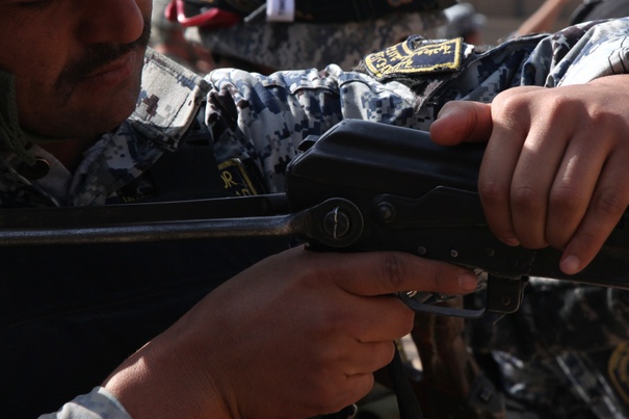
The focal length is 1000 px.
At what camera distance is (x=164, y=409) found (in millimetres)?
1174

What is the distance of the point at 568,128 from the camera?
1133mm

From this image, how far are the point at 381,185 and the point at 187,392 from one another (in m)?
0.34

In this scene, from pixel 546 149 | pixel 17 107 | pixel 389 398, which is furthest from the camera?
pixel 389 398

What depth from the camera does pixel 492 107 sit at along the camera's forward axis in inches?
46.8

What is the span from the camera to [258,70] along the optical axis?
111 inches

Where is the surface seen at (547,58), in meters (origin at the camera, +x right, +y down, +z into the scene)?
(0.37, -0.24, 1.59)

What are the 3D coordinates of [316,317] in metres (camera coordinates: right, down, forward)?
(0.00, 0.13, 1.19)

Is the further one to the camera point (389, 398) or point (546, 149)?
point (389, 398)

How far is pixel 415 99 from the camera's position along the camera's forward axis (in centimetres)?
159

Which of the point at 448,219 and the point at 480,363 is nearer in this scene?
the point at 448,219

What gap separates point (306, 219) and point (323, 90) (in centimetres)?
50

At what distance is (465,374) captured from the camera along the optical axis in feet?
7.19

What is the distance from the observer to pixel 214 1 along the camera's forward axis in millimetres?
2776

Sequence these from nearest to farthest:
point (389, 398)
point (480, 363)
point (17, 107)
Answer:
point (17, 107), point (389, 398), point (480, 363)

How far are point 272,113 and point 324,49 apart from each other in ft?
3.68

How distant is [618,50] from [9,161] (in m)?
0.88

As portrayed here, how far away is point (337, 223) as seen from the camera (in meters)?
1.23

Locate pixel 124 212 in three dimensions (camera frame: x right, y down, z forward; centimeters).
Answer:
(-23, 0, 123)

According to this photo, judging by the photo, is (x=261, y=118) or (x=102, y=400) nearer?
(x=102, y=400)

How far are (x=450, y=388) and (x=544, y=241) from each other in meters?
1.10

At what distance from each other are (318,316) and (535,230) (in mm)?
273

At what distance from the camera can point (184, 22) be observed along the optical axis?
2874mm
